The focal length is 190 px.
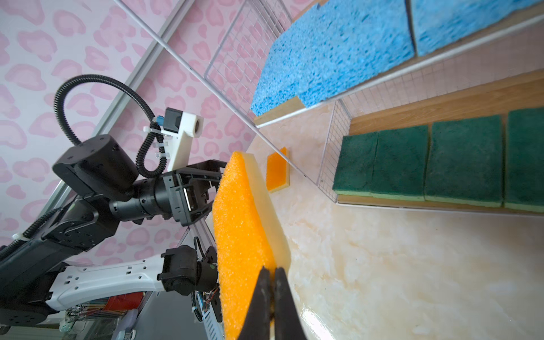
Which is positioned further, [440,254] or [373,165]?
[373,165]

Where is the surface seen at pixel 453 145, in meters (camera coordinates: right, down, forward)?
(0.255, -0.033, 0.265)

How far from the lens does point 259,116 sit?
22.3 cm

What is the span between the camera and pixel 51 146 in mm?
516

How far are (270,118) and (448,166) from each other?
0.252m

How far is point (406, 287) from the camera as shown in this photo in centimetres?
26.0

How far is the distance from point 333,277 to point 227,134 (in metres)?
0.610

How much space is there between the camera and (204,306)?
19.69 inches

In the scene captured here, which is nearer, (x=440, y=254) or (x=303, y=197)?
(x=440, y=254)

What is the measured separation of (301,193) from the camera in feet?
1.506

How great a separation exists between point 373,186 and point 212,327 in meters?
0.470

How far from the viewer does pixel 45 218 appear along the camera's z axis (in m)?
0.290

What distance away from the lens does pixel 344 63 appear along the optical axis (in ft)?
0.421

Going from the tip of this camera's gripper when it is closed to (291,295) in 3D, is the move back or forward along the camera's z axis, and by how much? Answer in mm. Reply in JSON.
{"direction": "back", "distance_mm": 19}

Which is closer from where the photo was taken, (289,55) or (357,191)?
(289,55)

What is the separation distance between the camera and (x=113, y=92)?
0.555m

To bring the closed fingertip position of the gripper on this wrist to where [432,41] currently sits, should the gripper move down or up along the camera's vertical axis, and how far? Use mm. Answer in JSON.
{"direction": "up", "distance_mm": 114}

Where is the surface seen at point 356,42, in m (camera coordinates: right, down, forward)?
(0.058, -0.082, 0.130)

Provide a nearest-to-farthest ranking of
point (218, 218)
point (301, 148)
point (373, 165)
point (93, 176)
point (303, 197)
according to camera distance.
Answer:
point (218, 218) < point (93, 176) < point (373, 165) < point (303, 197) < point (301, 148)

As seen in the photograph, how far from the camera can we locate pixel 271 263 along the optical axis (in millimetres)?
96

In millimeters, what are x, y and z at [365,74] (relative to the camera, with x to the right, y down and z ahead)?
(63, -60, 126)

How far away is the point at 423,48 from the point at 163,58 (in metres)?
0.696

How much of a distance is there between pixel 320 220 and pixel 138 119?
2.013 feet

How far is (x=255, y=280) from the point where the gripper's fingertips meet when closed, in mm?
8

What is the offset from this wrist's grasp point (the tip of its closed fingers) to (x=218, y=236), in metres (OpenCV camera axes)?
(-0.039, -0.002, 0.055)

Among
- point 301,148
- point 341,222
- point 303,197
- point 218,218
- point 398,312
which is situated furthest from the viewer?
point 301,148

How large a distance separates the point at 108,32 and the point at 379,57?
70.7 centimetres
